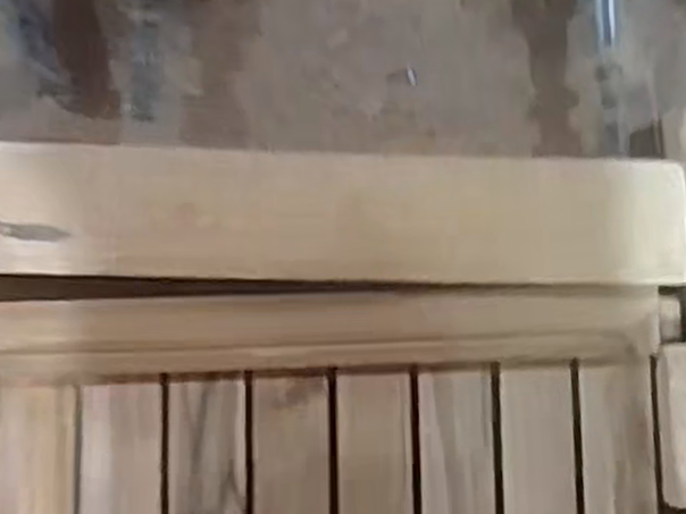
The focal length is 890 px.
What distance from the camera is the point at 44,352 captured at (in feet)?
1.791

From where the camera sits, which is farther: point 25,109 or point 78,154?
point 25,109

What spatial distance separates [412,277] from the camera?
1.839ft

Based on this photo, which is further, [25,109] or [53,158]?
[25,109]

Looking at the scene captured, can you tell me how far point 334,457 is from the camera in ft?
1.844

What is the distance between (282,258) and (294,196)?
3.9cm

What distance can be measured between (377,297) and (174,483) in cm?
16.9

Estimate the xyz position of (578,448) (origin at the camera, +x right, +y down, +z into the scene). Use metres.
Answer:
(0.150, 0.122, 0.558)

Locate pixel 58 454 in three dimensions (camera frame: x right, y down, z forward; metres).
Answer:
(-0.171, 0.120, 0.568)

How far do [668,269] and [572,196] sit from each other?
74mm

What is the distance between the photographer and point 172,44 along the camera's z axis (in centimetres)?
60.7

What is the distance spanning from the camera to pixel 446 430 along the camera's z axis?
56.1 centimetres

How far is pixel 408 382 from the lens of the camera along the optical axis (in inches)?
22.18

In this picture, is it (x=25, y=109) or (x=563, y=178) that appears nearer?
(x=563, y=178)

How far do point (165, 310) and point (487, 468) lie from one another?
0.729 feet

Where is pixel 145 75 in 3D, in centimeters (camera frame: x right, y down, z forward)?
(-12.8, -12.0, 60.2)

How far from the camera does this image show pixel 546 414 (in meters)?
0.558

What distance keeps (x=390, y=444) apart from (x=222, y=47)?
28.6 cm

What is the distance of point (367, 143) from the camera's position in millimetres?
608

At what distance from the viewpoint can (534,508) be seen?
1.827 ft

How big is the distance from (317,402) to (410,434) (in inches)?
2.43
